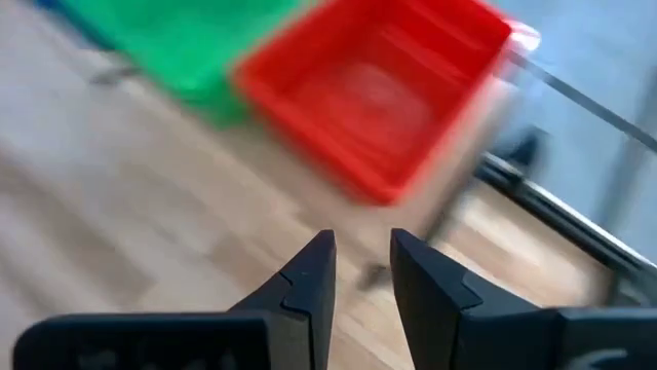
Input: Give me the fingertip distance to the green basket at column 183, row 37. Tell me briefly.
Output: From the fingertips, the distance to the green basket at column 183, row 37 comes to 24.5cm.
